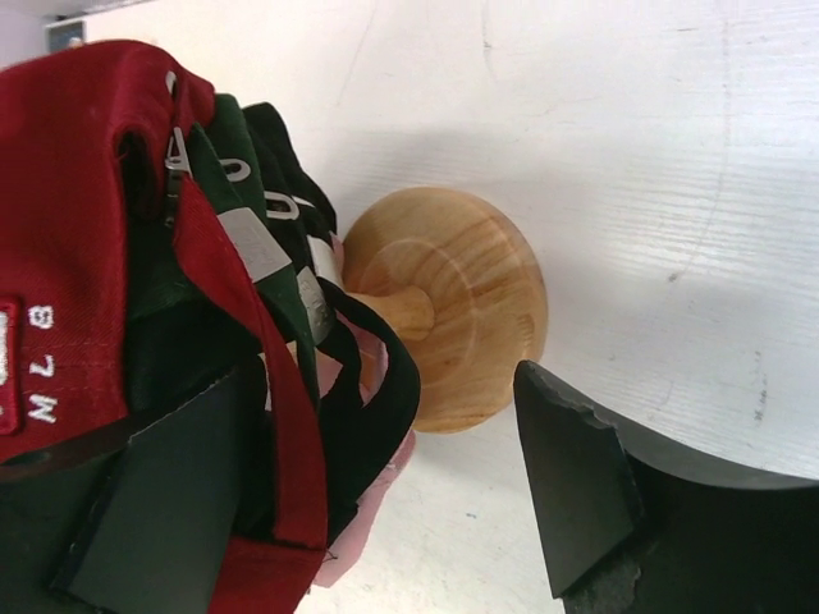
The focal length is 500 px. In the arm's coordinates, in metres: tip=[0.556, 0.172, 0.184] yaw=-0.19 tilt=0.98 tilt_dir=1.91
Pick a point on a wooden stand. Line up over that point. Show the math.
Wooden stand: at (437, 259)
Spot straight below the gripper: (388, 370)
Offset right in the picture ≈ -0.064 m, ignoring height (the point only appears right of the landing spot because of the viewpoint)
Offset up in the picture ≈ 0.036 m
Picture right, in the arm's axes = (cos(yaw), sin(yaw)) = (cos(-0.19), sin(-0.19)) = (0.982, -0.189)
Picture up, in the arm's axes = (-sin(yaw), cos(yaw)) = (0.189, 0.982)
Move = offset right × picture right + offset up × picture up = -0.064 × (0.982, -0.189) + 0.036 × (0.189, 0.982) = (-0.056, 0.047) m
New position = tip + move = (0.556, 0.172) + (-0.056, 0.047) = (0.500, 0.219) m
Distance to move = √((-0.056)² + 0.047²) = 0.073 m
Lined up before moving (within 0.02 m)? 0.073 ≥ 0.02, so no
